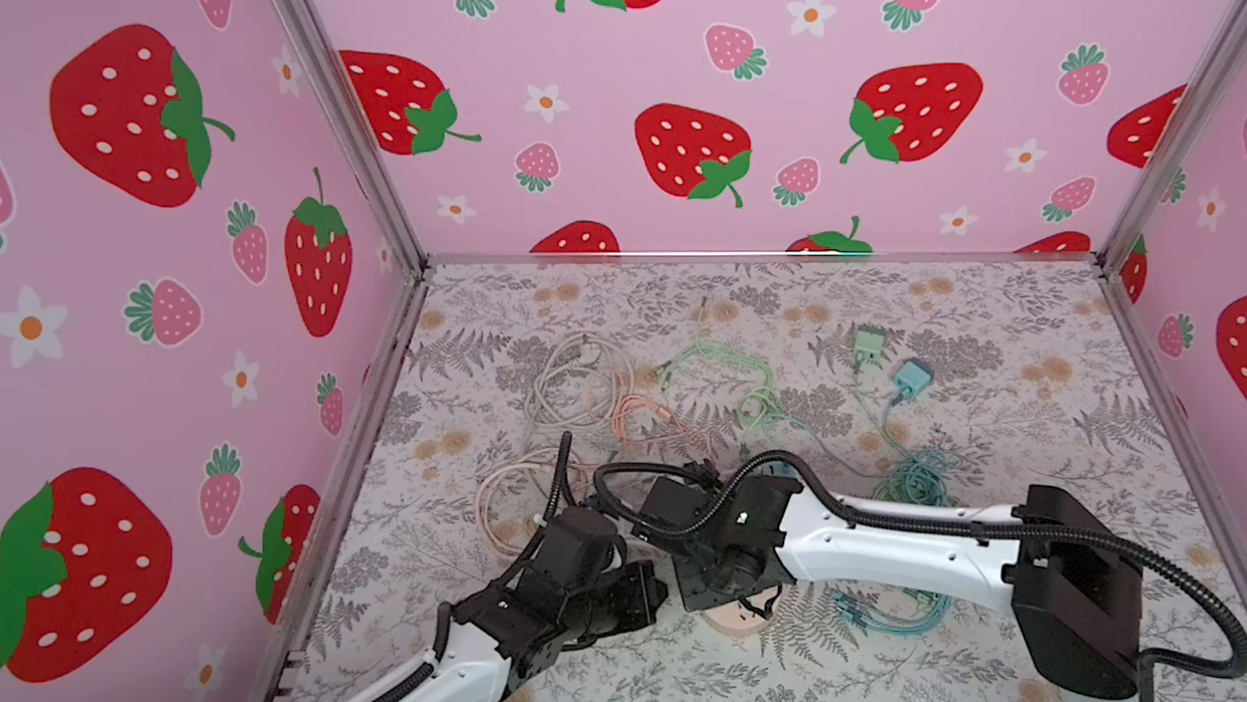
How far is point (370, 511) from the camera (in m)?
0.95
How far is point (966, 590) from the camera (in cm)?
50.3
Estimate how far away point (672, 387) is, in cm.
107.7
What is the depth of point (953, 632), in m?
0.86
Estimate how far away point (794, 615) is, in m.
0.87
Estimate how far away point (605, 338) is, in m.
1.13
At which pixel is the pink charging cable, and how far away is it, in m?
(618, 419), 1.018 m
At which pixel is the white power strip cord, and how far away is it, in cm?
(580, 379), 109.2 cm
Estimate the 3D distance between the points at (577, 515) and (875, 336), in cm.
57.1
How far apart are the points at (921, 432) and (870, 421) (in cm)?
7.2
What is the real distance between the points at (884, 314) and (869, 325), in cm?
3.6
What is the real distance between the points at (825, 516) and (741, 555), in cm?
8.1
